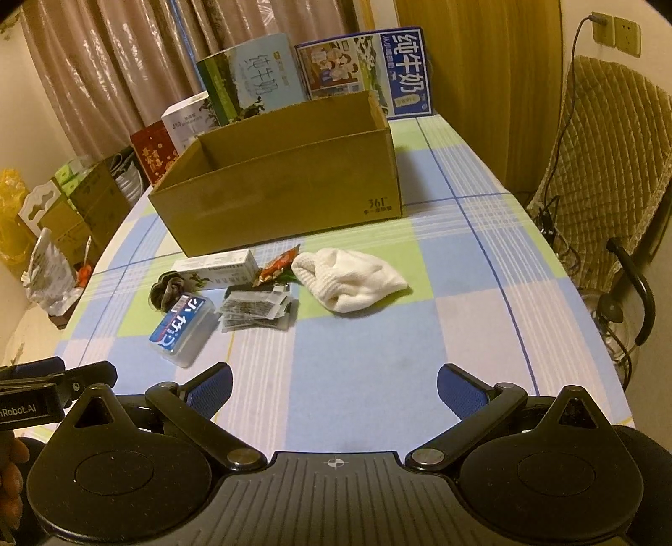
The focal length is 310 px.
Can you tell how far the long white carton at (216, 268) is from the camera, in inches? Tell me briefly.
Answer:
Looks like 14.9 inches.
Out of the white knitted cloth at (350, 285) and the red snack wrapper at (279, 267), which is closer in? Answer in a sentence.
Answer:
Pretty sure it's the white knitted cloth.
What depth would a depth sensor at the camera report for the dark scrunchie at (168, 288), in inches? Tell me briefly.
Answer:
About 13.7 inches.
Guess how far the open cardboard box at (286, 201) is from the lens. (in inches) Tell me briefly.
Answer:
About 15.4 inches from the camera.
